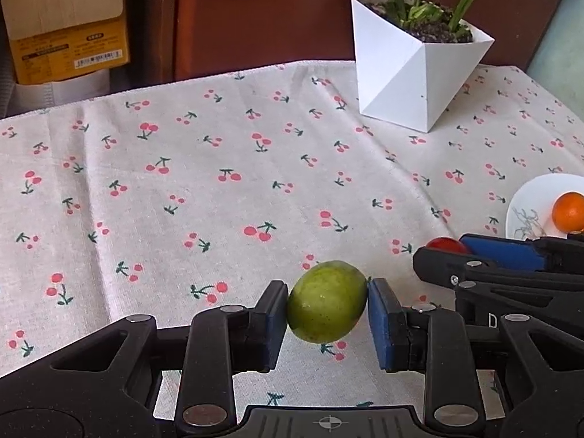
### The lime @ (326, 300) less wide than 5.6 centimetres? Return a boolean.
True

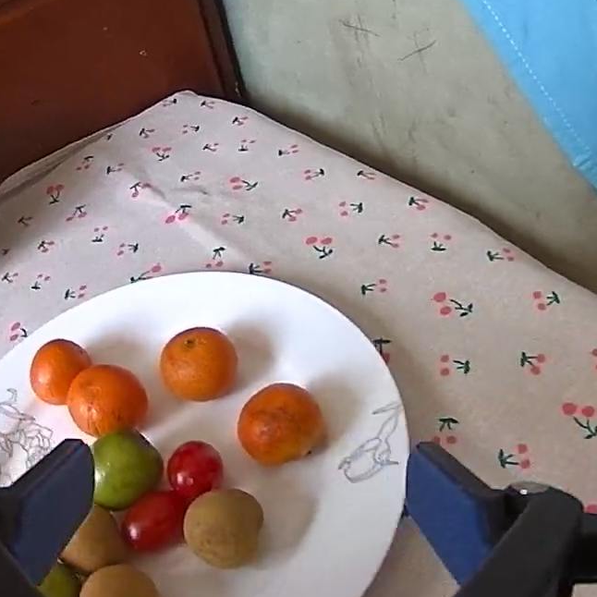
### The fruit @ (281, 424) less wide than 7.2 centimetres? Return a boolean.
True

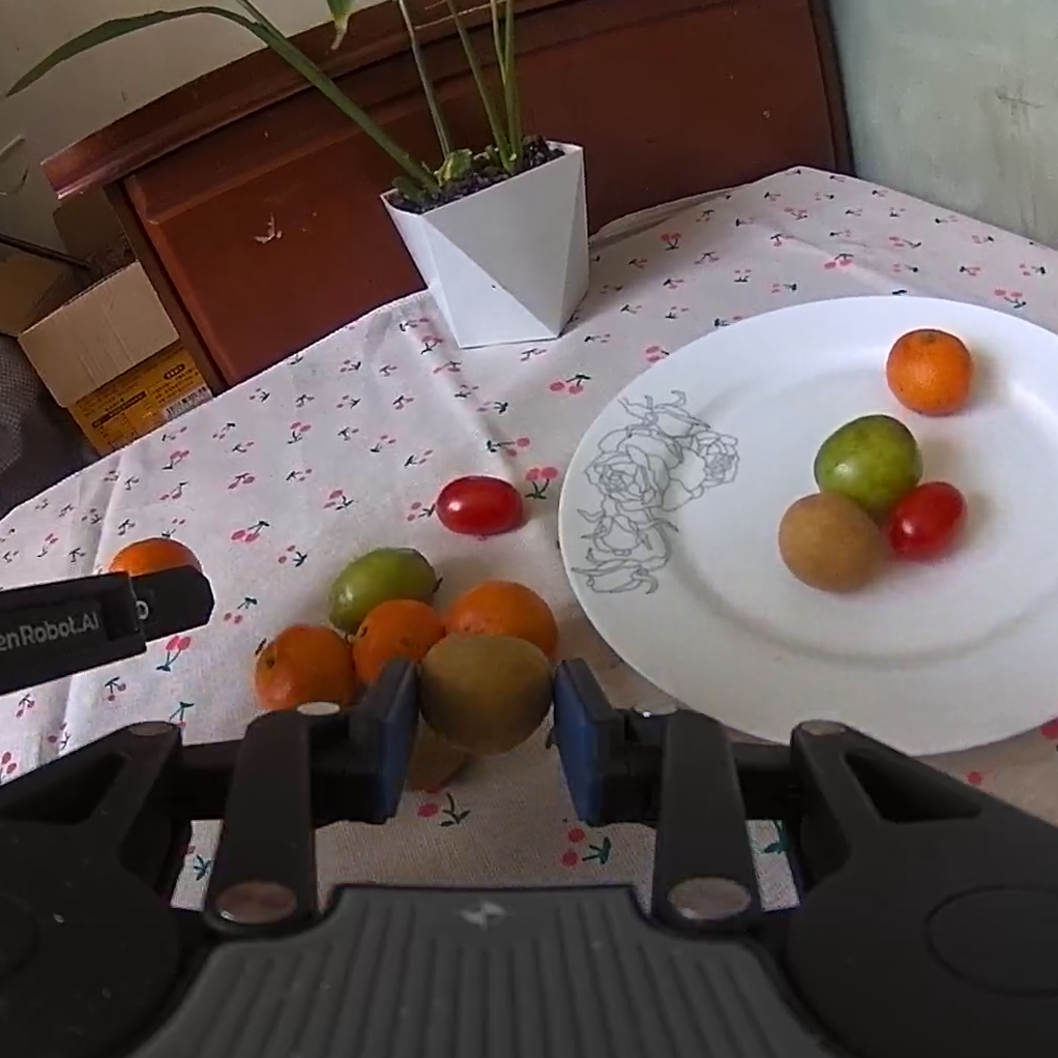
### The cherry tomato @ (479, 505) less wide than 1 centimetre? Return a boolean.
False

